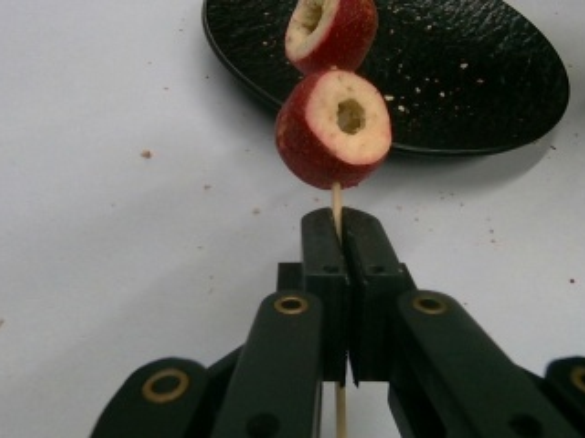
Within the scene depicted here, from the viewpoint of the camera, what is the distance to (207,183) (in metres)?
0.17

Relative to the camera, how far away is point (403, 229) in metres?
0.17

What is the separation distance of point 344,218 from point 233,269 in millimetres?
62

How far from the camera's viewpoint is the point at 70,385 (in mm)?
117

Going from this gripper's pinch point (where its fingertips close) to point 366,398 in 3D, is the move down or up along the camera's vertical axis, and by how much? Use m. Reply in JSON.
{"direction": "down", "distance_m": 0.046}

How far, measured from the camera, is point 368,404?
0.12 metres

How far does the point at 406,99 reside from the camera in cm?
20.8

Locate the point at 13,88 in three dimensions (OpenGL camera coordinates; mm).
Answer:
(-133, 62, -189)

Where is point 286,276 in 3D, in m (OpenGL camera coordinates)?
(-0.001, -0.013, -0.087)

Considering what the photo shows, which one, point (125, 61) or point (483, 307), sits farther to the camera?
point (125, 61)

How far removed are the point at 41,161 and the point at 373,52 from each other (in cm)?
18.3

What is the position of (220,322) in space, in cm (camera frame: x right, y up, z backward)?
(-2.4, -3.5, -13.4)

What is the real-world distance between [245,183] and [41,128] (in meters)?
0.10

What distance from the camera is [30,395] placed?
0.377 ft

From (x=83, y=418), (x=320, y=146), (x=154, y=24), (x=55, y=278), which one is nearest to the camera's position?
(x=320, y=146)

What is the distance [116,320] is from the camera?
0.13 meters

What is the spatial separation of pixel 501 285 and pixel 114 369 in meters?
0.14

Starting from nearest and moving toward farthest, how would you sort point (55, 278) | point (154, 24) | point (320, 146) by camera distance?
point (320, 146) → point (55, 278) → point (154, 24)

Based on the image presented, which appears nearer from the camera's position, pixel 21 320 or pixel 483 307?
pixel 21 320

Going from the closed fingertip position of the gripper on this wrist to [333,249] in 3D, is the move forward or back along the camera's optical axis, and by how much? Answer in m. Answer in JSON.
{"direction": "back", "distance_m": 0.027}

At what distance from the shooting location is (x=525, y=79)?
22.4 centimetres

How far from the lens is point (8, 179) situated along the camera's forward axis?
158mm

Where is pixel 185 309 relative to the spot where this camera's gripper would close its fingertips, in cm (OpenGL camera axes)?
(-4.7, -2.3, -2.3)

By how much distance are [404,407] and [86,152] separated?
161 millimetres

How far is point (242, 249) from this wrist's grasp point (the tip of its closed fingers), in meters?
0.05

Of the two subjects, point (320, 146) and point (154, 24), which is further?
point (154, 24)

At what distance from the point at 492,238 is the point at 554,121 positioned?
7.3 centimetres
